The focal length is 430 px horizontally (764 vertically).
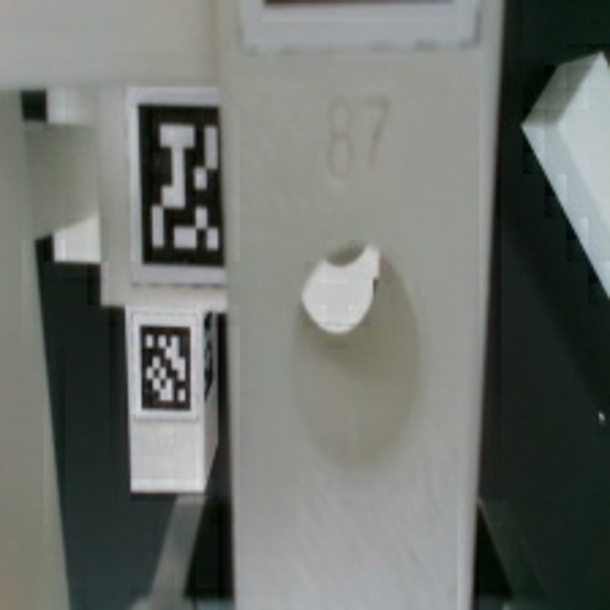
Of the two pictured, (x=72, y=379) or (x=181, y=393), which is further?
(x=72, y=379)

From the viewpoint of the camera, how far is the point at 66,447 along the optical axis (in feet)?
0.69

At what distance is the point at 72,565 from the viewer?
0.720ft

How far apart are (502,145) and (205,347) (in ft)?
0.45

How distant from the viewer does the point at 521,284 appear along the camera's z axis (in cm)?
19.3

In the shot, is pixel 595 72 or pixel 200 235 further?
pixel 595 72

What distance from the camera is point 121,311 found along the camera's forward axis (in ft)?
0.67

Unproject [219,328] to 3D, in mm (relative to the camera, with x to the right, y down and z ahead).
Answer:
(-42, 7, 203)

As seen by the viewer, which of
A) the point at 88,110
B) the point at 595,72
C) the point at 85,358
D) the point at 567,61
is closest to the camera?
the point at 88,110

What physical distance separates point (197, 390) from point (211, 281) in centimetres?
8.6

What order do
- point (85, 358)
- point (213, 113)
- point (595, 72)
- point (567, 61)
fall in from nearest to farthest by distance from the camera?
point (213, 113), point (595, 72), point (567, 61), point (85, 358)

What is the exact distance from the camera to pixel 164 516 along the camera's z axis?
21.4cm

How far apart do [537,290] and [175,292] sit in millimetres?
163

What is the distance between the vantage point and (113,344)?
0.20 meters

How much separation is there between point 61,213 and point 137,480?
9.5 centimetres

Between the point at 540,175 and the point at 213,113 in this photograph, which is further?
the point at 540,175

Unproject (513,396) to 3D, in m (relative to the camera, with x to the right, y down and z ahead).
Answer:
(0.094, 0.025, 0.199)

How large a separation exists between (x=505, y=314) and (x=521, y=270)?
0.01 m

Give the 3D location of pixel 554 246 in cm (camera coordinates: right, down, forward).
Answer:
(10.8, -1.3, 19.0)

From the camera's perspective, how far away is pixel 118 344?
205 millimetres

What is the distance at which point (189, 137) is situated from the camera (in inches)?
3.76

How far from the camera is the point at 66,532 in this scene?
217mm
